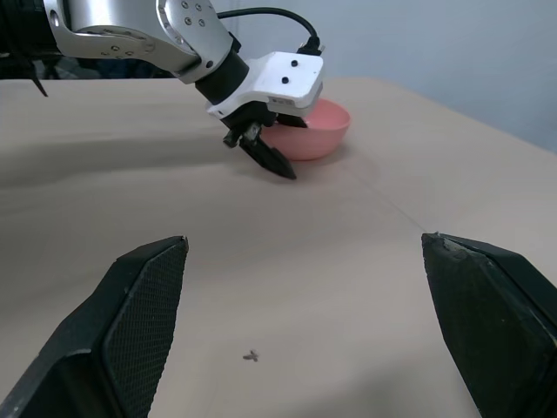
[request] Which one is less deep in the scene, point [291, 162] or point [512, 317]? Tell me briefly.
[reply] That would be point [512, 317].
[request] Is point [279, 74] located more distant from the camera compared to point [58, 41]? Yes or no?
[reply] yes
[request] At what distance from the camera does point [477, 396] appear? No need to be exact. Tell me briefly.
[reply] 73 mm.
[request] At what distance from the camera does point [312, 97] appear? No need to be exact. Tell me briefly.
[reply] The camera is 296 mm from point [312, 97].
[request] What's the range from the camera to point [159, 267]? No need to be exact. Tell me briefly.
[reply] Point [159, 267] sits about 81 mm away.
